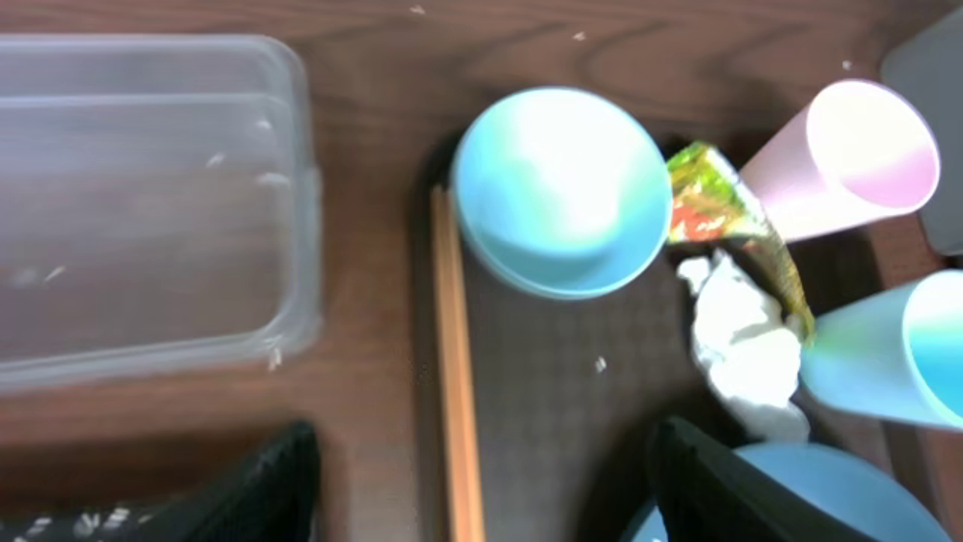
In the camera's frame, what displacement brings the pink cup seen at (807,175) to where the white tissue seen at (747,347) is? Give left/right, up/down and forward/back.
(A) left: 0.018 m; up: 0.094 m; forward: 0.026 m (B) left: 0.018 m; down: 0.094 m; forward: 0.026 m
-> B
Please state whether the small light-blue bowl seen at (560,173) is down or up from the white tissue in the image frame.
(A) up (B) down
-> A
To line the gripper up with the small light-blue bowl seen at (560,173) along the image's horizontal axis, should it move left or right?
(A) left (B) right
-> B
